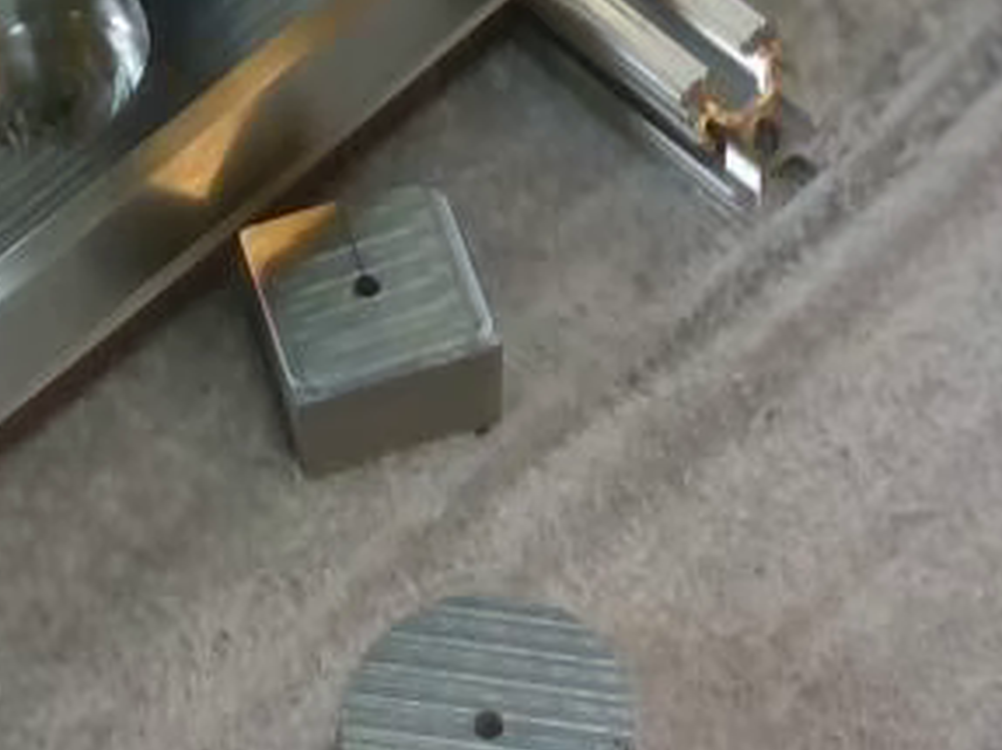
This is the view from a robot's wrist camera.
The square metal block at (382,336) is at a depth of 0.386 meters.
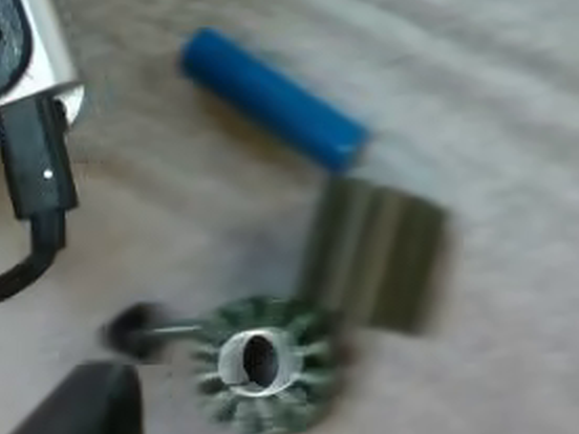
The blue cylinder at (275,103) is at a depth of 0.412 meters.
